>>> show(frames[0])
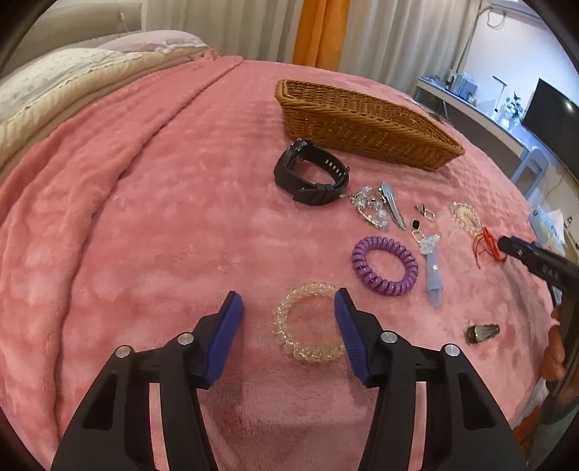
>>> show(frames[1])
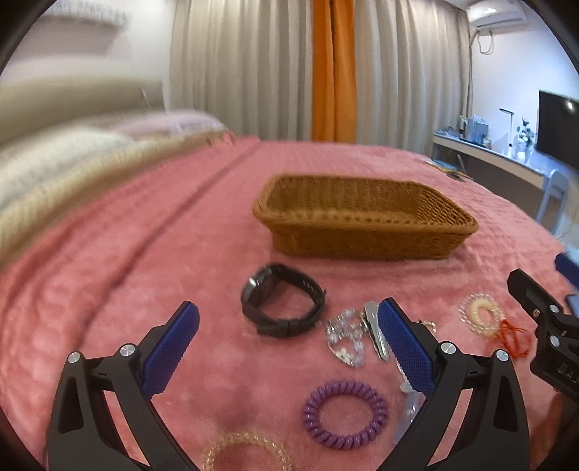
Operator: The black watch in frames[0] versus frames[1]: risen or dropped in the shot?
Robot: risen
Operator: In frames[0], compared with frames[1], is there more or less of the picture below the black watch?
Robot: more
